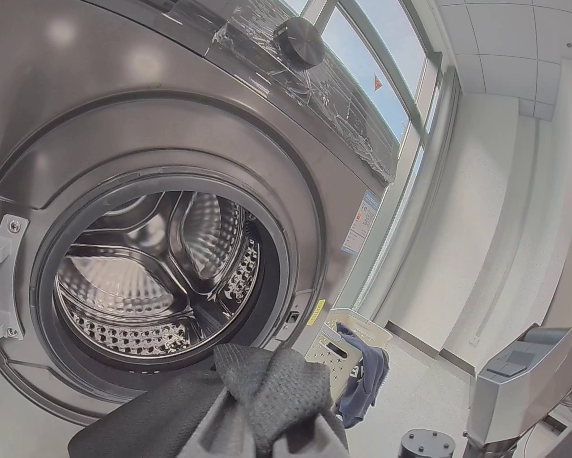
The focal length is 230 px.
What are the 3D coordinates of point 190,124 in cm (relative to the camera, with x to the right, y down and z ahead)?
(-8.6, -9.8, 19.4)

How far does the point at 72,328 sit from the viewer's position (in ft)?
0.690

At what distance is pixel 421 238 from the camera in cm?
222.3

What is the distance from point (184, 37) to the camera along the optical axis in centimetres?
15.3

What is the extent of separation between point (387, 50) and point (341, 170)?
1.843 meters

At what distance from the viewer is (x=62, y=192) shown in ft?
0.456

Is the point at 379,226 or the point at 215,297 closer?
the point at 215,297

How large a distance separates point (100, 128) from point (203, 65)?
0.339 feet

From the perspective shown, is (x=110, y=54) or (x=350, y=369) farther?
(x=350, y=369)

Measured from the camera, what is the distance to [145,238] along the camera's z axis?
44.4 cm

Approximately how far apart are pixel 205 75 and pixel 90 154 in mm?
120

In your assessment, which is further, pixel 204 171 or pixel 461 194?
pixel 461 194

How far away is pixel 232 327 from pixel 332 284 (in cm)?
19.3

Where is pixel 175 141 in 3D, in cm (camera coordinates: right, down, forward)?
(-9.9, -8.1, 19.1)

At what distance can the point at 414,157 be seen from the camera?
210.5 centimetres

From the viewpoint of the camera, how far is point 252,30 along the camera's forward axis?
7.14 inches

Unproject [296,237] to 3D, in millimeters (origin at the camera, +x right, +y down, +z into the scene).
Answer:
(16, 12, 328)

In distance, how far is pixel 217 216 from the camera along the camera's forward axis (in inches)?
22.43

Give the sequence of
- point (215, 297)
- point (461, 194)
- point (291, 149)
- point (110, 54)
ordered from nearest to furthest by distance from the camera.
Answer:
point (110, 54) < point (291, 149) < point (215, 297) < point (461, 194)

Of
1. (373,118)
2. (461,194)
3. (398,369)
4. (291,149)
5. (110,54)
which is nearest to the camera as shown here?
(110,54)

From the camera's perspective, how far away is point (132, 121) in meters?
0.161

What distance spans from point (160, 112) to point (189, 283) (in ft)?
1.543

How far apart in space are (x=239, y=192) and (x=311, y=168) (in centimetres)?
10.1
